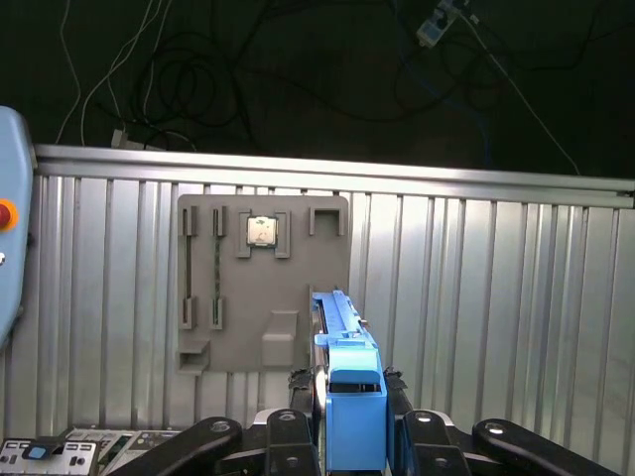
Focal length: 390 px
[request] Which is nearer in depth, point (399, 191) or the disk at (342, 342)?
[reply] disk at (342, 342)
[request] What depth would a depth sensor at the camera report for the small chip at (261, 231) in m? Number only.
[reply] 0.464
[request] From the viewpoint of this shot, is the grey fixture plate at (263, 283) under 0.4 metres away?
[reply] No.
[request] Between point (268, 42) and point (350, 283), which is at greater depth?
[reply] point (268, 42)
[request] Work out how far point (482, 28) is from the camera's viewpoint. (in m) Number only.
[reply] 1.288
